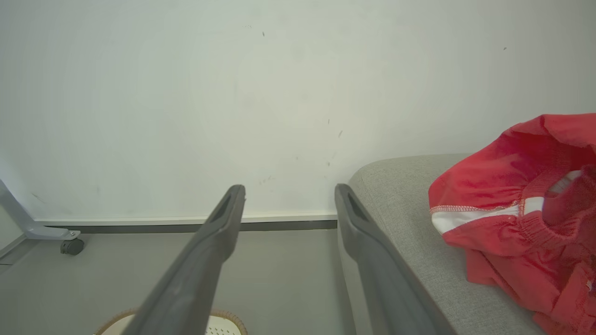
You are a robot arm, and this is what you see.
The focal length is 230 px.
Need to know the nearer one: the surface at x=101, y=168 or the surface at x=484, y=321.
surface at x=484, y=321
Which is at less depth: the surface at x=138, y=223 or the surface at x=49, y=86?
surface at x=49, y=86
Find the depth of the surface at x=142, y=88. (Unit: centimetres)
55.9
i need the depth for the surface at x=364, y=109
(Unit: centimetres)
56.6
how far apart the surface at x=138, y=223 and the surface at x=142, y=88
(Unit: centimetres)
46.8
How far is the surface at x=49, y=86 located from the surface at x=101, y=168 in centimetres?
24.7
